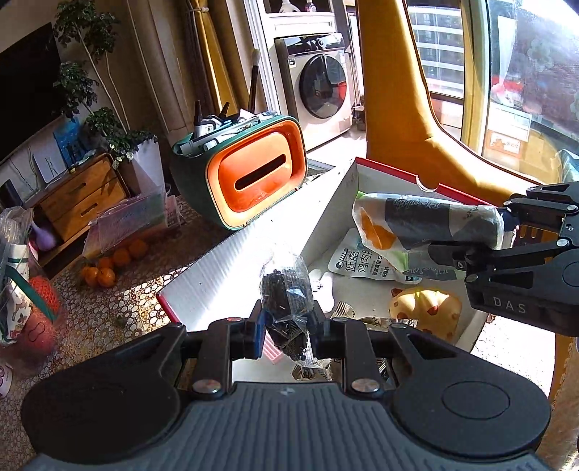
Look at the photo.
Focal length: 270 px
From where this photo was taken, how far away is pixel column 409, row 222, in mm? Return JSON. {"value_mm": 156}
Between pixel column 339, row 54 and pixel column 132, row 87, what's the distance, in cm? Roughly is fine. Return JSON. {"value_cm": 145}
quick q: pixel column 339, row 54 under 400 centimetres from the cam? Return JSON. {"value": true}
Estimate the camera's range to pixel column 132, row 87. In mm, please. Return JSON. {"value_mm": 1260}
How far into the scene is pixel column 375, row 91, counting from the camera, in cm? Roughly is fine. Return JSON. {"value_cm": 52}
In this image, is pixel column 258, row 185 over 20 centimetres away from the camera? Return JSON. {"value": true}
